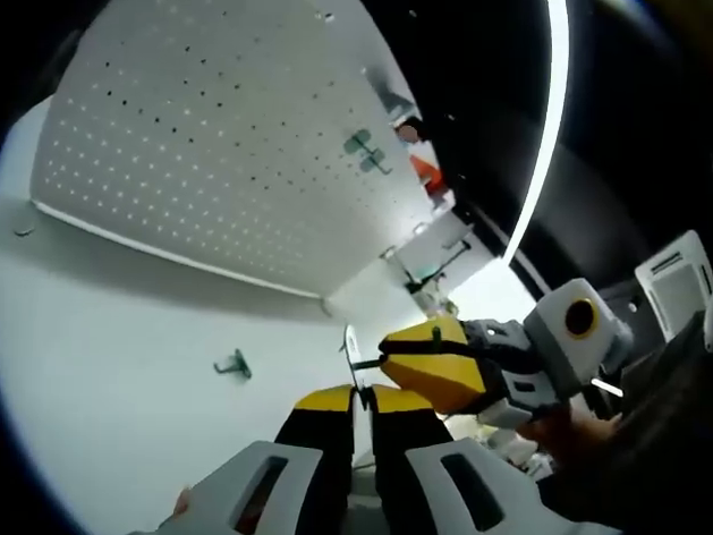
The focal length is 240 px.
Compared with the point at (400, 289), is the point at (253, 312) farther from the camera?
no
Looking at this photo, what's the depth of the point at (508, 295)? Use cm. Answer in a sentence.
The camera is 467 centimeters from the point at (508, 295).
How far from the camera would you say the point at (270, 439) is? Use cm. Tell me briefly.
Approximately 24 centimeters.
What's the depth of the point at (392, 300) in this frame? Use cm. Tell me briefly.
Roughly 135 centimeters from the viewpoint.
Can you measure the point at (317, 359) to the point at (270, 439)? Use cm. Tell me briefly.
About 22 centimeters apart.
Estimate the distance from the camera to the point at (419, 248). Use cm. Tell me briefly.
Roughly 514 centimeters from the viewpoint.
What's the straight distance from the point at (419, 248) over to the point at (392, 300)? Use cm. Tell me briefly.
Around 402 centimeters, point to point.
